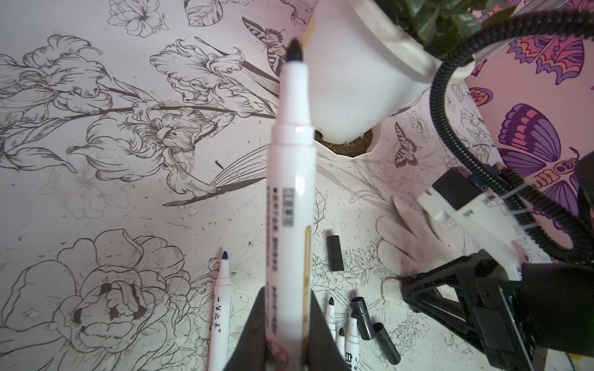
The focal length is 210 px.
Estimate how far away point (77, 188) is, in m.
0.160
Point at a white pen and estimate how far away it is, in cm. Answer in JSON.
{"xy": [291, 180], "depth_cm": 5.2}
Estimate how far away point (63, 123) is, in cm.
17.0
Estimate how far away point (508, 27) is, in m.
0.115
